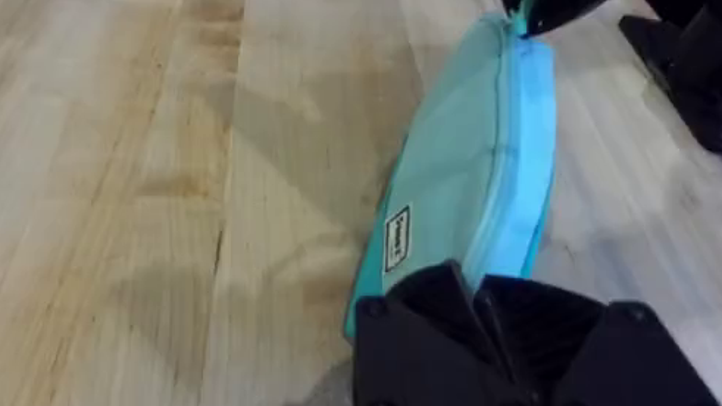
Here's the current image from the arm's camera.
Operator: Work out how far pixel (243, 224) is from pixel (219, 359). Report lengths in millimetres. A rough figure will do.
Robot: About 80 millimeters
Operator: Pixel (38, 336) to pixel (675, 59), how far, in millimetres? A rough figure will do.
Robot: About 555 millimeters
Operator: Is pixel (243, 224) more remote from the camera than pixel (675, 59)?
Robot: No
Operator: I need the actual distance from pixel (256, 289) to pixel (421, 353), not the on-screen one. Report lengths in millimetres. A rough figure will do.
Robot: About 162 millimeters
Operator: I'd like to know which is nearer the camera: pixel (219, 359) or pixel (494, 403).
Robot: Pixel (494, 403)
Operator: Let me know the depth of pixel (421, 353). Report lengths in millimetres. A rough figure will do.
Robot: About 118 millimeters
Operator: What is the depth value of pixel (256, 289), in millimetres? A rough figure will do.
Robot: About 266 millimeters
